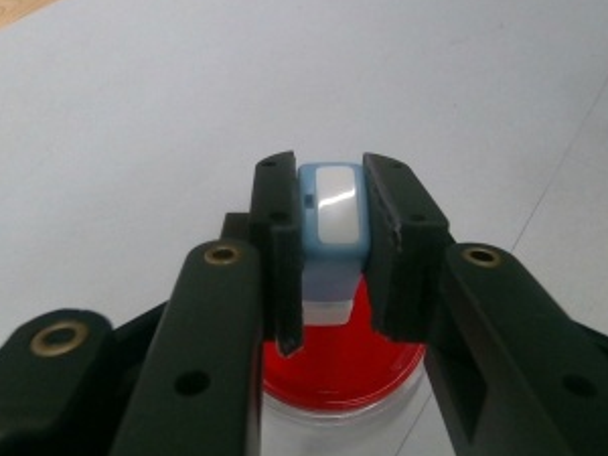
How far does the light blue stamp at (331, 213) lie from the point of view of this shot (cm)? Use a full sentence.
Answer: The estimated depth of the light blue stamp at (331, 213) from the camera is 10.3 cm.
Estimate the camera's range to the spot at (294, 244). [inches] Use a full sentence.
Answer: Looking through the camera, the spot at (294, 244) is about 3.4 in away.
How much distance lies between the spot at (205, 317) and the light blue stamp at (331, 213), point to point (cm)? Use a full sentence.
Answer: The Euclidean distance from the spot at (205, 317) to the light blue stamp at (331, 213) measures 4.8 cm.
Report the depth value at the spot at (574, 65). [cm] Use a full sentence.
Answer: The camera sees the spot at (574, 65) at a depth of 26.2 cm.
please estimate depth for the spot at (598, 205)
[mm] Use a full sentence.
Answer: The estimated depth of the spot at (598, 205) from the camera is 208 mm.
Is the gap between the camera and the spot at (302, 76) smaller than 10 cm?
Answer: No.
